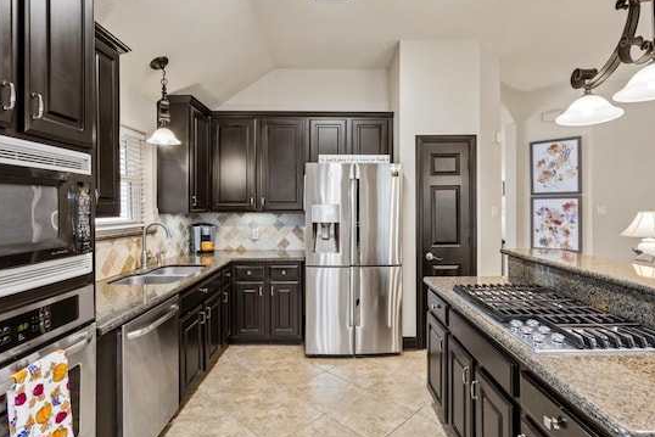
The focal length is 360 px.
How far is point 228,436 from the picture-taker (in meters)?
2.31

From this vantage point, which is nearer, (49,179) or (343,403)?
(49,179)

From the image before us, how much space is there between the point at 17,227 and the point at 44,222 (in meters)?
0.10

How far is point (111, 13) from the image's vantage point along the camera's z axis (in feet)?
7.42

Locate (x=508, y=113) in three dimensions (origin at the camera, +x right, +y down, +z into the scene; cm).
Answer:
(270, -156, 531)

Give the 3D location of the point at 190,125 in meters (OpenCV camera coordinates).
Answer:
(-1.34, -0.91, 3.59)

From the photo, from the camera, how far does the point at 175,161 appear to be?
11.7 ft

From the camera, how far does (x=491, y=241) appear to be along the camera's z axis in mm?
3662

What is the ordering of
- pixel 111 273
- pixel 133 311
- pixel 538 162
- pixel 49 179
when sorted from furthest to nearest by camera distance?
pixel 538 162 → pixel 111 273 → pixel 133 311 → pixel 49 179

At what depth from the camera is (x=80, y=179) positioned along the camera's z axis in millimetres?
1445

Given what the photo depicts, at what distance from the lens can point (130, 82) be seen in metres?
3.04

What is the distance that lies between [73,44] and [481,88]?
344 cm

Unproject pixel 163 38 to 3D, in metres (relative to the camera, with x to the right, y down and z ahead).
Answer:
(-1.23, -1.36, 2.74)

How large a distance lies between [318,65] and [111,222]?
277 centimetres

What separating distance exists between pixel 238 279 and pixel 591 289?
2.97 meters

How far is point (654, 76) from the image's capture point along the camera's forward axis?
1.60 m

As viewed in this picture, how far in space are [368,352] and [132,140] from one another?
2.95 meters

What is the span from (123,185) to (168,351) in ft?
5.60

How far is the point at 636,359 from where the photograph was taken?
3.71 feet

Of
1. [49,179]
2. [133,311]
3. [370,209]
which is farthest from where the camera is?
[370,209]

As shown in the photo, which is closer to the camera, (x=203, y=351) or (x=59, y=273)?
(x=59, y=273)

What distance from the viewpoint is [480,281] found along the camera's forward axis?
2.39 metres
